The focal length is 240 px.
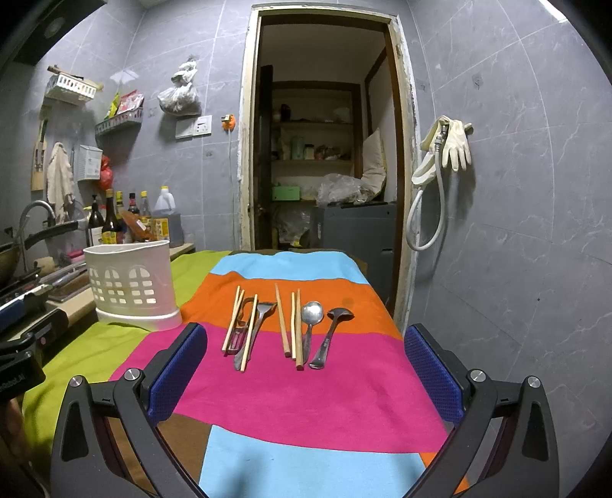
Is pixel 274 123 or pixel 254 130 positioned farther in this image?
pixel 274 123

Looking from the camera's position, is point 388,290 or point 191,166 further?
point 388,290

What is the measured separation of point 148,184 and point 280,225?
1.39 metres

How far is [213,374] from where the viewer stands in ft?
0.72

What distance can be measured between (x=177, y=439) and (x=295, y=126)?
91.97 inches

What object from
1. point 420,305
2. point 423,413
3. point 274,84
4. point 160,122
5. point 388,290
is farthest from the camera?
point 274,84

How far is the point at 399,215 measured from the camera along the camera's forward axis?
1.03 m

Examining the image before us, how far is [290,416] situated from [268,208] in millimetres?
1661

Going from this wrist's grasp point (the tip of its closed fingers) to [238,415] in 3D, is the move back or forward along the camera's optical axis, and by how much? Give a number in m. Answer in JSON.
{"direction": "forward", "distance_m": 0.038}

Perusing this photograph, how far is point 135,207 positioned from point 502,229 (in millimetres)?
1399

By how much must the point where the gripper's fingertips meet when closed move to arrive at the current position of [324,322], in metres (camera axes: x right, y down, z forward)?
(0.030, 0.062, 0.210)

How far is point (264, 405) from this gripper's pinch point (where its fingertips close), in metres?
0.12

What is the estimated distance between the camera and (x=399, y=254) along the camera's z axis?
1.04 meters

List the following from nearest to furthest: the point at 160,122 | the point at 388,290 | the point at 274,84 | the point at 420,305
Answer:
the point at 160,122, the point at 420,305, the point at 388,290, the point at 274,84

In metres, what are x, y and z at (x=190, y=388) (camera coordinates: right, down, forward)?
(-0.116, 0.135, 0.193)

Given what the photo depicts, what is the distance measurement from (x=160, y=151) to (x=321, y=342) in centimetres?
102.1

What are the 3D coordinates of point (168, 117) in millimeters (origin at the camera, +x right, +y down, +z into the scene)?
(-602, -617, 789)

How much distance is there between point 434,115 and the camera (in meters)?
0.81

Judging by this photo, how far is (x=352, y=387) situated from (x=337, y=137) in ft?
7.39

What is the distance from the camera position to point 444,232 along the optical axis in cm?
86.4

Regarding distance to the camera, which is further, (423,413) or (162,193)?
(162,193)

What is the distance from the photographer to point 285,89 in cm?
190.2

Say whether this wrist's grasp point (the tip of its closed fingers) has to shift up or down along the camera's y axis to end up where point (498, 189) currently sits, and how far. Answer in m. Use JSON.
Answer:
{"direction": "up", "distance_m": 0.241}

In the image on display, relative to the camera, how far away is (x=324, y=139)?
2.06m

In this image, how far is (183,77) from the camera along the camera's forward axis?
67.2 cm

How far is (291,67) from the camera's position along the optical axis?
1.74 m

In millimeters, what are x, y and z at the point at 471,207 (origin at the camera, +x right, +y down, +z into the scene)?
(597, -174, 670)
